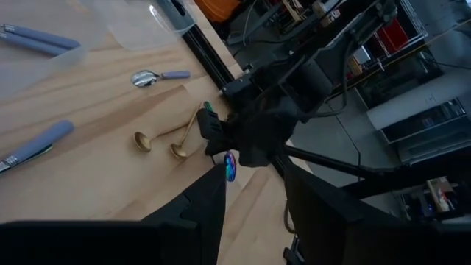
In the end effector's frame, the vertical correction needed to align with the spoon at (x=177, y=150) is 12.7 centimetres down.
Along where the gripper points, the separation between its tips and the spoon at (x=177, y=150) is 31.8 centimetres.
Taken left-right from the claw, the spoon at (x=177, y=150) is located 12.4 centimetres to the left.
